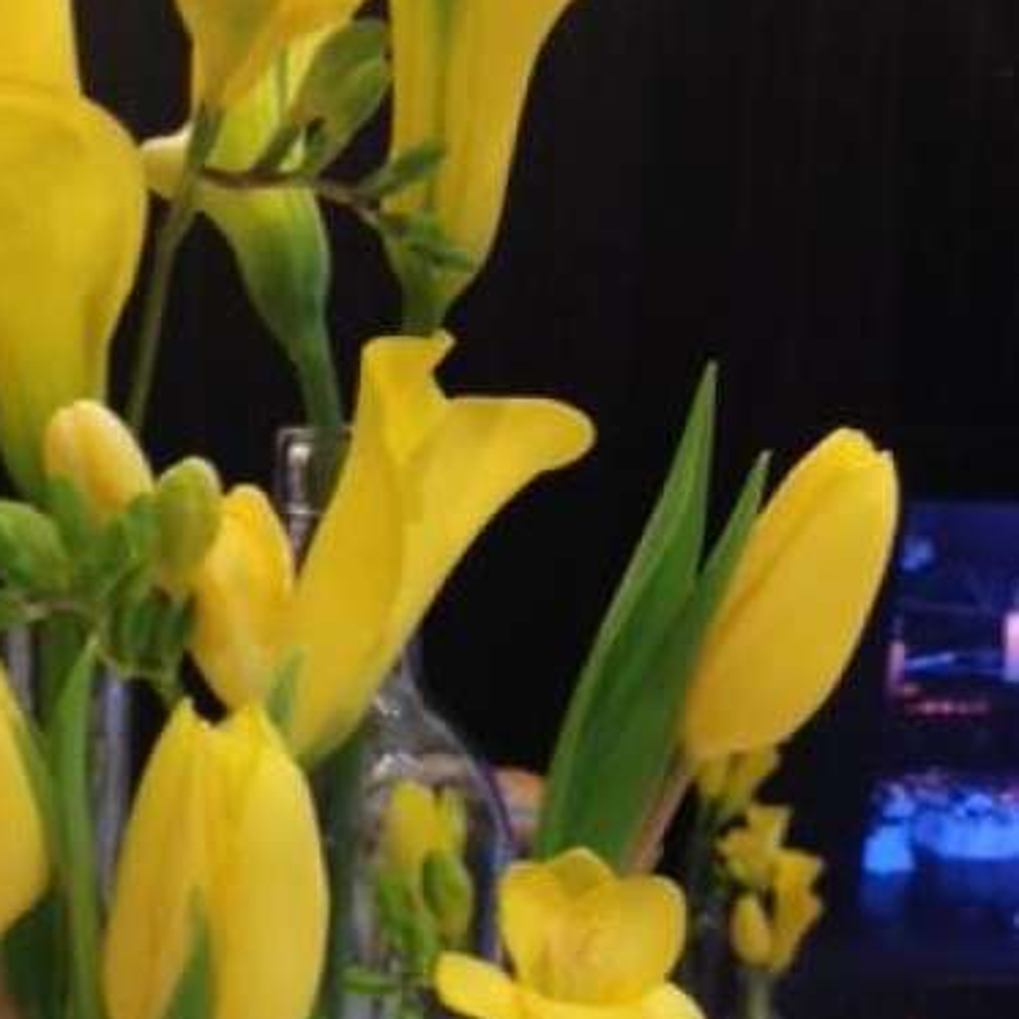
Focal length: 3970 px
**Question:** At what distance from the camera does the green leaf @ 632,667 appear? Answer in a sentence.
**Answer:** I'd estimate 0.64 metres.

